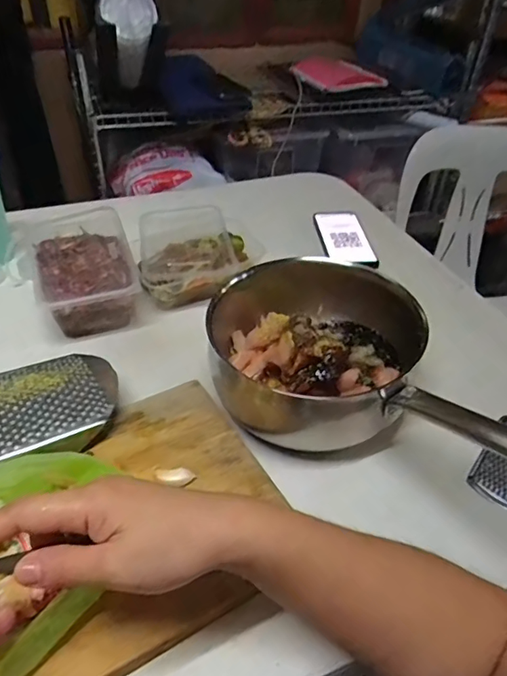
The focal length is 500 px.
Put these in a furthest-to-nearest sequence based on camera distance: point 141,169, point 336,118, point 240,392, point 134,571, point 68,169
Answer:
point 68,169 → point 336,118 → point 141,169 → point 240,392 → point 134,571

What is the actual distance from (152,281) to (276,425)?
0.27 m

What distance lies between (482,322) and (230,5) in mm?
1172

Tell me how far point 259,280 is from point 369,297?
13.9 centimetres

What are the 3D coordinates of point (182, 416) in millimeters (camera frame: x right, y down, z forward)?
(-70, 77, 490)

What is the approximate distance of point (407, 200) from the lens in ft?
3.67

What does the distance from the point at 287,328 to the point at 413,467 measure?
176 mm

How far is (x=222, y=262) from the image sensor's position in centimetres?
63.4

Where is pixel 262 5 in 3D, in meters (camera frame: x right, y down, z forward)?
(0.025, -0.892, 1.337)

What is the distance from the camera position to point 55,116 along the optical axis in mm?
1212

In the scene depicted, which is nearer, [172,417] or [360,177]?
[172,417]

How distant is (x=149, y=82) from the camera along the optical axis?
40.01 inches

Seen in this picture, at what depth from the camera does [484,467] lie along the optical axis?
0.45 m

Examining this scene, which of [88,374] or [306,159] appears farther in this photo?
[306,159]

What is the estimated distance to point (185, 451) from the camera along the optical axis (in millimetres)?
458

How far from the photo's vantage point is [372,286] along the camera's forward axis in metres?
0.54

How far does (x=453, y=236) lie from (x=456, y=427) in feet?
3.10

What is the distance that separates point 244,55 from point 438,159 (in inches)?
23.36

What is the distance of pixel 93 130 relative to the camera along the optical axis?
0.97m

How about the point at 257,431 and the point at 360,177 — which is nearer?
the point at 257,431

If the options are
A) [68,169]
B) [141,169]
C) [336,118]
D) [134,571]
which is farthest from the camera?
[68,169]

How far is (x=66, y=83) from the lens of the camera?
3.785 ft

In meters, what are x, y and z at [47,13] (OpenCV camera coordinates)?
(-0.479, -0.755, 1.157)
